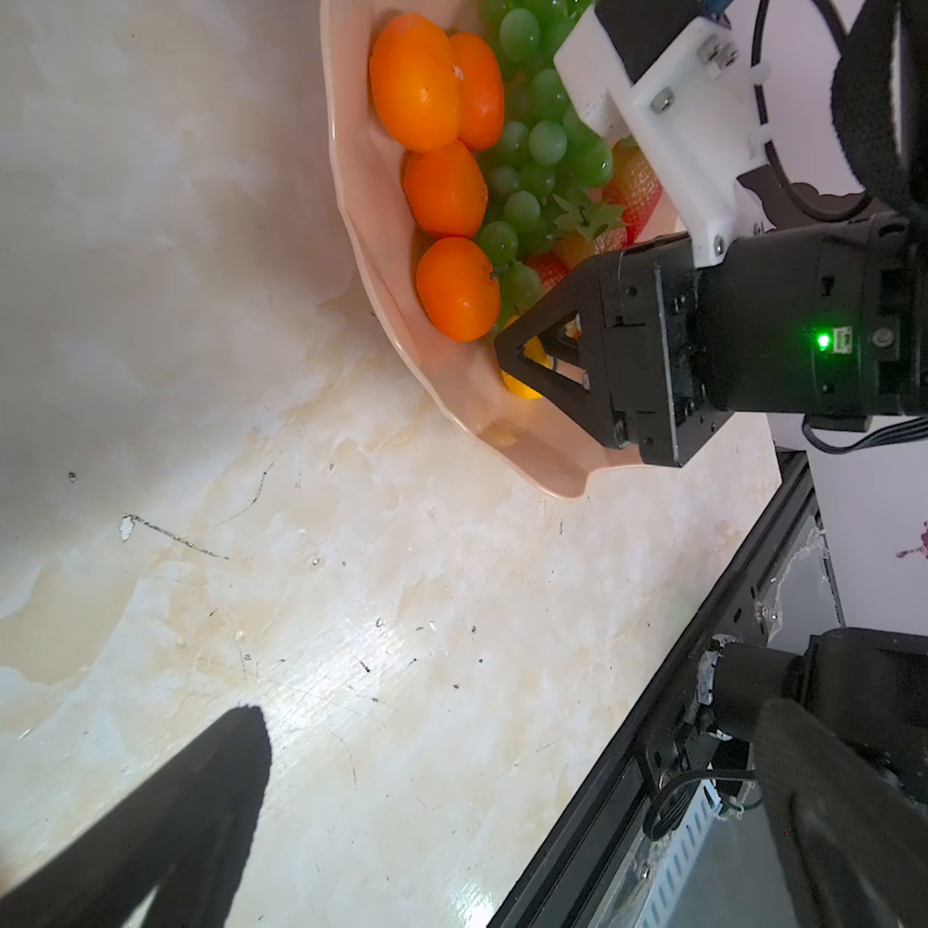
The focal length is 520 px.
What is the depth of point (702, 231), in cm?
16.7
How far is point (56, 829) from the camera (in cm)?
15.0
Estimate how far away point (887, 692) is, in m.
0.311
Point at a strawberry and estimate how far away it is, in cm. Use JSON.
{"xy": [636, 188], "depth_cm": 27.9}
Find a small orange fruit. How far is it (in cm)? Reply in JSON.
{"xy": [455, 272], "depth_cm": 22.4}
